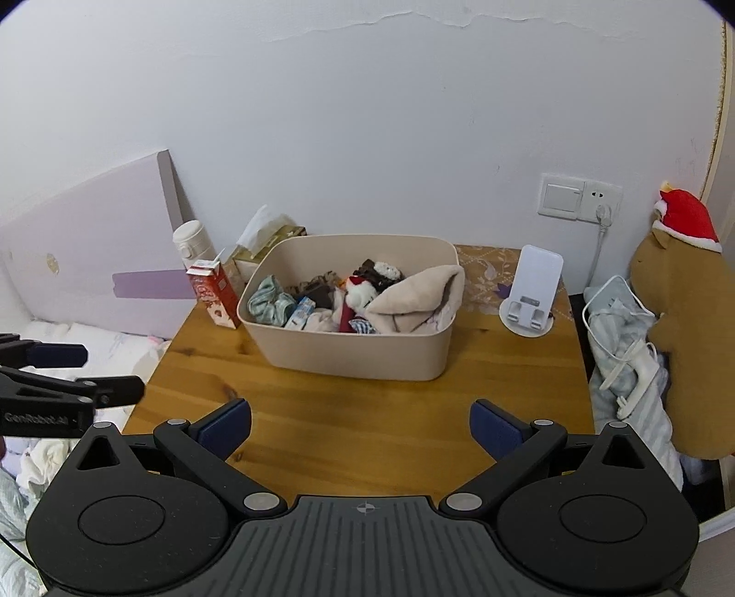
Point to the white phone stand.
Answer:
[533,294]

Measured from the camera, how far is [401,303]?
1.237 ft

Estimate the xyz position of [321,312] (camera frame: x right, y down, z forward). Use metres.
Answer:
(-0.071, 0.001, 0.439)

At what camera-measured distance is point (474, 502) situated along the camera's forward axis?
5.2 centimetres

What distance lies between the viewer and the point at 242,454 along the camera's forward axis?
0.345 meters

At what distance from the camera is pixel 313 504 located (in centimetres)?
5.3

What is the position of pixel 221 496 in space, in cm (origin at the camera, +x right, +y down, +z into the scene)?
(-3.5, 4.4, 5.1)

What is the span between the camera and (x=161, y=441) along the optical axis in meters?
0.066

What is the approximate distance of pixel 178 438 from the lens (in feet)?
0.232

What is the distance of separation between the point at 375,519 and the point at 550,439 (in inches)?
2.42

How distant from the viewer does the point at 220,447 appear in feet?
0.304

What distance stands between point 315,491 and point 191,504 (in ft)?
1.075

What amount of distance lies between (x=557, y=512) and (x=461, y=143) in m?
0.619

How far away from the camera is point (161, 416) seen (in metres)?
0.380

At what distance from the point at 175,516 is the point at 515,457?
0.089 meters
